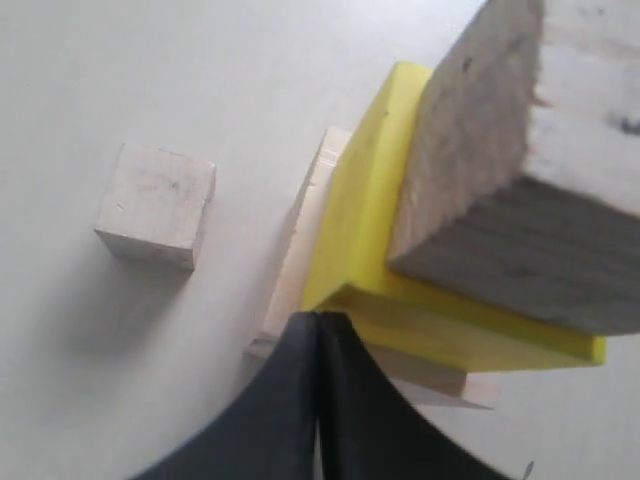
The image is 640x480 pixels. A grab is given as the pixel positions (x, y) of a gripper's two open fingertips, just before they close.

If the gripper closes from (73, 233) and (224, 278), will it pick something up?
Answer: Yes

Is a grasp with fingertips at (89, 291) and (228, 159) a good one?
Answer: Yes

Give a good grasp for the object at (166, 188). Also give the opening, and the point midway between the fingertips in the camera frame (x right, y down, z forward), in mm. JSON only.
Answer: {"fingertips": [[92, 202], [229, 232]], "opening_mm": 61, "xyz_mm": [-71, 0, 226]}

